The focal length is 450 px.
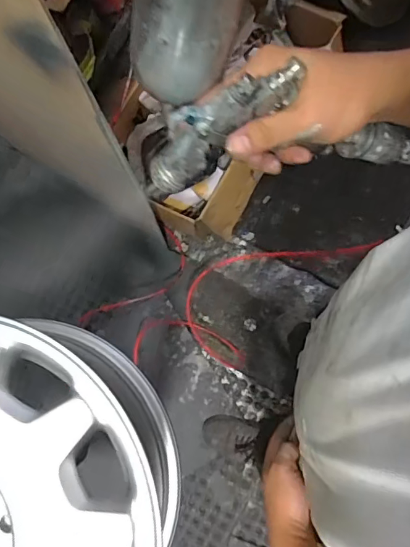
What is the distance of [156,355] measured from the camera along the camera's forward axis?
1.36 meters

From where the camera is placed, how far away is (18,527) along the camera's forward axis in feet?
1.39

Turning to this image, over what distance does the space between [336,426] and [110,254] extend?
3.962ft

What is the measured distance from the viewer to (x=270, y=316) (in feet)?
4.53

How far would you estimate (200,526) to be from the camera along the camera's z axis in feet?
4.29

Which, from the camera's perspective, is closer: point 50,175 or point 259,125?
point 259,125

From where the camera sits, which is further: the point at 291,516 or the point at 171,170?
the point at 291,516

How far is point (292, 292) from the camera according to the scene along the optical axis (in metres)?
1.39

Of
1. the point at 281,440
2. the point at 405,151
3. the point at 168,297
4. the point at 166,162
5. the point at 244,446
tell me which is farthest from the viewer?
the point at 168,297

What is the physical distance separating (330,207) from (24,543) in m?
1.23

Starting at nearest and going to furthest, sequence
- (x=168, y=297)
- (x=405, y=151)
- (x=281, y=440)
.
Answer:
(x=405, y=151), (x=281, y=440), (x=168, y=297)

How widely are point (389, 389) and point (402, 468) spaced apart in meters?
0.06

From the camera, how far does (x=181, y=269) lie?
1.39 metres

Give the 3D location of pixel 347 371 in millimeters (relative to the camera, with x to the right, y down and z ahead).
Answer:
(110, 76, 352)

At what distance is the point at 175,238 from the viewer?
140.2cm

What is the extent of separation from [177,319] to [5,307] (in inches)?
25.43

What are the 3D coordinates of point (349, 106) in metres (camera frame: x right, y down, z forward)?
(0.101, -0.118, 0.321)

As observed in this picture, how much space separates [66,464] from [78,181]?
3.505 ft

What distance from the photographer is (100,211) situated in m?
1.43

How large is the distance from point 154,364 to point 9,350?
0.94 metres

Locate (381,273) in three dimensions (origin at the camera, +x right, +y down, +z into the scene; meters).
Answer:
(0.145, 0.000, 0.376)

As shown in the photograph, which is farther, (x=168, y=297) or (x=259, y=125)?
(x=168, y=297)

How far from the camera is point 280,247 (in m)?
1.45
